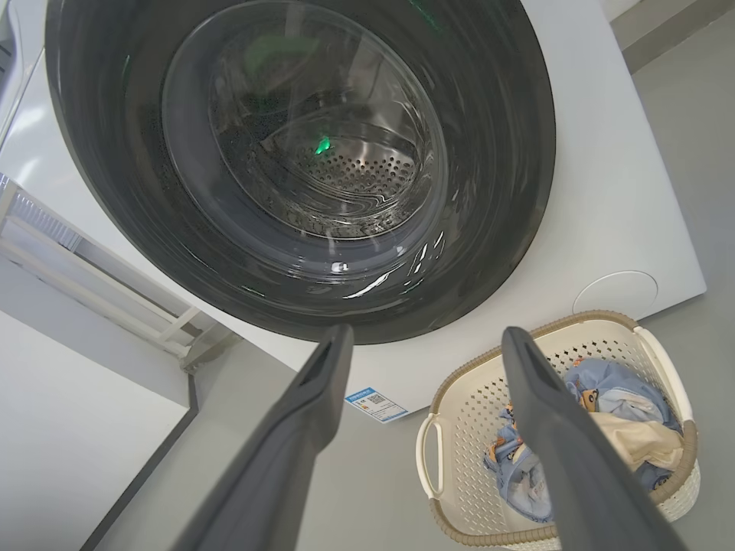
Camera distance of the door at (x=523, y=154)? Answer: Roughly 308 millimetres
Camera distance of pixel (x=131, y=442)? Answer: Roughly 1627 millimetres
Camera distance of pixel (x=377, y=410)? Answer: Roughly 671 millimetres
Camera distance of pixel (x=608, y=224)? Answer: Roughly 383 millimetres
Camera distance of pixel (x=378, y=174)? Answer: Roughly 439 millimetres
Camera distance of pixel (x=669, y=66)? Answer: Roughly 790 millimetres
